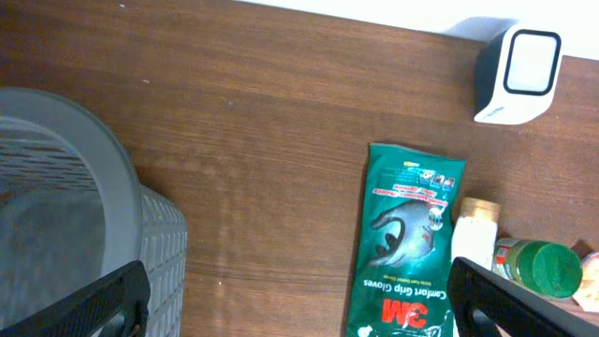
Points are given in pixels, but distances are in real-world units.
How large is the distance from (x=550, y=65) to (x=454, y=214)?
245mm

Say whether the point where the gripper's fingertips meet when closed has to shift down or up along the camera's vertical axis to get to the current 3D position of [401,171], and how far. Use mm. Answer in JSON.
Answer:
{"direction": "up", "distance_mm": 30}

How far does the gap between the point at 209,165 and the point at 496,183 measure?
43.8cm

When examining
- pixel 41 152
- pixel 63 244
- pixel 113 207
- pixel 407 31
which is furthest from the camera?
pixel 407 31

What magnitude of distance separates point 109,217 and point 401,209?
36.9 cm

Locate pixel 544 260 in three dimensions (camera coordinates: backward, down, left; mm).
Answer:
(-367, 112, -298)

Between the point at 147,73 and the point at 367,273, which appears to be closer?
the point at 367,273

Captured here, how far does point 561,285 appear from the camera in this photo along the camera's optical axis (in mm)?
365

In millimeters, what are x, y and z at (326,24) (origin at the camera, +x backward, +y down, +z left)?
(-487, -232, -41)

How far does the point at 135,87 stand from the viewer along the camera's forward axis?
0.45 meters

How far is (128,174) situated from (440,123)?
0.45 metres

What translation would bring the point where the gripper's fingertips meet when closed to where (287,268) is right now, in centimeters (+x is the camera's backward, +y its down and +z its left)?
(-32.8, 10.4, 1.7)

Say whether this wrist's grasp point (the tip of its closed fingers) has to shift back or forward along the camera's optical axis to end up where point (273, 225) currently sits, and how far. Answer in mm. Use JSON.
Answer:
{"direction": "forward", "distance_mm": 336}

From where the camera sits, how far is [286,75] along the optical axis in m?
0.47

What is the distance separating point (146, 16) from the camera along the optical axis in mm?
464

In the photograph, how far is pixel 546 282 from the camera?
0.36m

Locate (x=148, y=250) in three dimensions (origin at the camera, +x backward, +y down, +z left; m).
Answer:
(-0.214, 0.058, 0.108)

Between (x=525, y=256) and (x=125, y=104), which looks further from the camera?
(x=125, y=104)

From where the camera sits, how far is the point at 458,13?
452 millimetres

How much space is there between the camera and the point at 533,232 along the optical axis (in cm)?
46.0

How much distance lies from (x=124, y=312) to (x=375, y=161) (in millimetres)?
400

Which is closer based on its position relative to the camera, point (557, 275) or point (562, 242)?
point (557, 275)

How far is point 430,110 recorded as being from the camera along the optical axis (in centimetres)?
47.8

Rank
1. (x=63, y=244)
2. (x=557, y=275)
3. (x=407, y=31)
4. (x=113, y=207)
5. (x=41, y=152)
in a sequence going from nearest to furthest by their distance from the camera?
1. (x=113, y=207)
2. (x=41, y=152)
3. (x=557, y=275)
4. (x=63, y=244)
5. (x=407, y=31)

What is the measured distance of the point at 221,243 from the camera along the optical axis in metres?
0.42

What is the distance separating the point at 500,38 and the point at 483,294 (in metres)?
0.46

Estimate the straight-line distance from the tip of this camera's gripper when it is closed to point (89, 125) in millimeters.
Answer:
135
